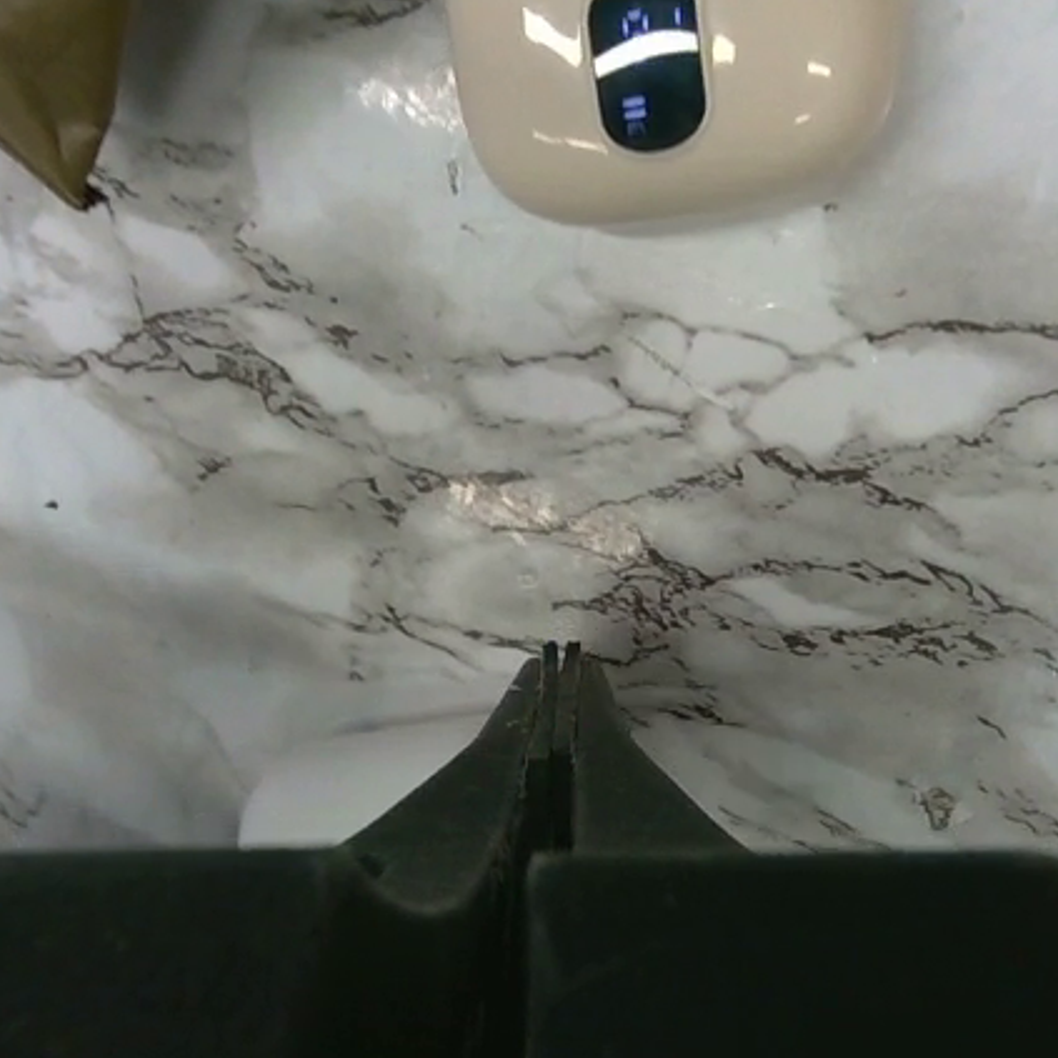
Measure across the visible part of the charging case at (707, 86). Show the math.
Physical size ≈ 5.1 cm
Opposite edges: (458, 86), (894, 86)
Apparent size = 894 - 458 = 436 px
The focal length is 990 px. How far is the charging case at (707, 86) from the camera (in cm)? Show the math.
Distance = focal length * physical size / apparent size = 990 * 5.1 / 436 = 11.6 cm
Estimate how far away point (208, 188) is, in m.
0.155
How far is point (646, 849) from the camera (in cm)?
7.8
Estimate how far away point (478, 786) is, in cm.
9.5
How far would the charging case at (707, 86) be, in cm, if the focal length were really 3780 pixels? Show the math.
Distance = focal length * physical size / apparent size = 3780 * 5.1 / 436 = 44.2 cm
